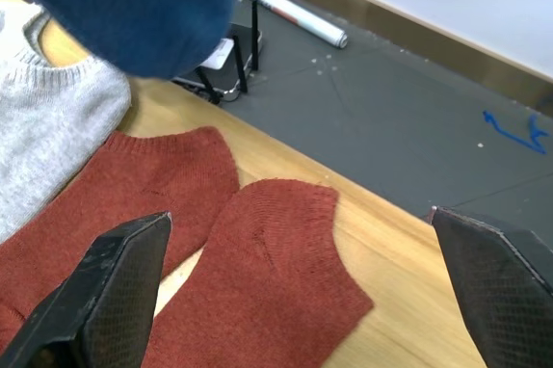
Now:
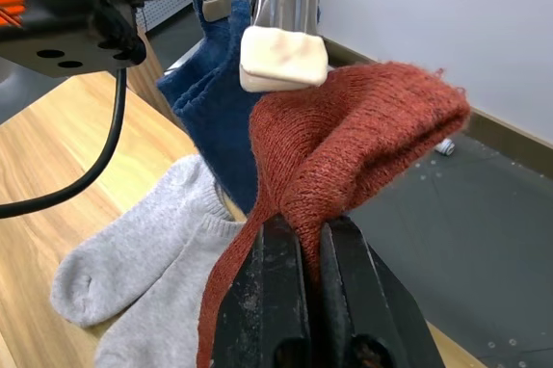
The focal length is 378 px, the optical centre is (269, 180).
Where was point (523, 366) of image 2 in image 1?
hidden
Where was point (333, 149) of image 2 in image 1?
moved
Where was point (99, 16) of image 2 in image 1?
moved
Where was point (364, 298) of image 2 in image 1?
on the gripper
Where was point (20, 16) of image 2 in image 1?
moved
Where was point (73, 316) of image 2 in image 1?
out of view
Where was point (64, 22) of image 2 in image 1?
moved
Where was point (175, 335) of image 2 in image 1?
out of view
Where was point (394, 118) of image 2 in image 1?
moved
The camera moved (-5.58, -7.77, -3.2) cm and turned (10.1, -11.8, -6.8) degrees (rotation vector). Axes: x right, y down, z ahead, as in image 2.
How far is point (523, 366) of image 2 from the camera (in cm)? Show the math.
Same point in image 1: hidden, so can't triangulate
Estimated depth ~ 78.2 cm
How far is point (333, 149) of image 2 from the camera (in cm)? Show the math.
Same point in image 1: it moved, so can't triangulate
Estimated depth ~ 8.7 cm
